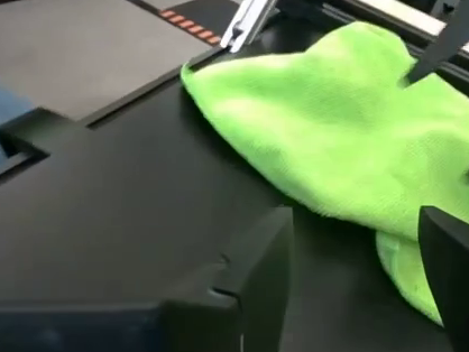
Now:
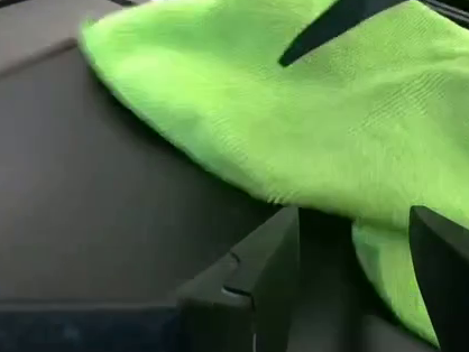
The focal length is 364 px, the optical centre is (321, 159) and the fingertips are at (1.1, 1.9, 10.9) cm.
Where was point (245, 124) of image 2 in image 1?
[307, 159]
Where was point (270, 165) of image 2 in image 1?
[326, 190]
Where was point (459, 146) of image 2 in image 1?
[453, 187]
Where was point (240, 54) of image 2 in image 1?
[303, 106]
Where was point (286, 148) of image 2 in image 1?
[334, 181]
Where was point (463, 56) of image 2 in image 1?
[460, 117]
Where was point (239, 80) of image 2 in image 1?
[301, 128]
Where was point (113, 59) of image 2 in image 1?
[211, 103]
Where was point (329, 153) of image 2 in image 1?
[363, 187]
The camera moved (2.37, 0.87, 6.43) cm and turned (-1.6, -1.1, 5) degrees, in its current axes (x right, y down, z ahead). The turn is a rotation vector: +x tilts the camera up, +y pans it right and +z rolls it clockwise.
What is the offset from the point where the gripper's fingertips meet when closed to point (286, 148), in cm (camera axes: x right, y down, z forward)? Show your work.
Match in image 1: (334, 181)
Lens distortion: small
With the camera's turn undone = (334, 181) rotated by (1.6, 1.1, -5) degrees = (342, 169)
Parallax in x = 342 - 286 = 56 px
Pixels from centre = 342 - 321 = 21 px
Depth = (focal length · move right - pixels from centre · move ahead) / parallax = (364 · 2.37 - 21 · 6.43) / 56 = (862.68 - 135.03) / 56 = 727.65 / 56 = 13.0 cm
Right of the camera = (x - centre x) · depth / focal length = (286 - 321) · 13.0 / 364 = -1.2 cm
Down from the camera = (y - centre y) · depth / focal length = (148 - 159) · 13.0 / 364 = -0.4 cm
From the fingertips = (right, down, depth) - fingertips = (-1.2, -0.4, 13.0) - (1.1, 1.9, 10.9) = (-2.3, -2.3, 2.1) cm
Between the fingers? no
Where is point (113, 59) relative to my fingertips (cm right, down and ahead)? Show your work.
Match in image 1: (211, 103)
Lens distortion: small
With the camera's turn undone = (211, 103) rotated by (1.6, 1.1, -5) degrees = (213, 102)
Parallax in x = 213 - 113 = 100 px
Pixels from centre = 213 - 321 = -108 px
Depth = (focal length · move right - pixels from centre · move ahead) / parallax = (364 · 2.37 - (-108) · 6.43) / 100 = (862.68 - (-694.44)) / 100 = 1557.12 / 100 = 15.6 cm
Right of the camera = (x - centre x) · depth / focal length = (113 - 321) · 15.6 / 364 = -8.9 cm
Down from the camera = (y - centre y) · depth / focal length = (59 - 159) · 15.6 / 364 = -4.3 cm
From the fingertips = (right, down, depth) - fingertips = (-8.9, -4.3, 15.6) - (1.1, 1.9, 10.9) = (-10.0, -6.2, 4.7) cm
Between the fingers? no
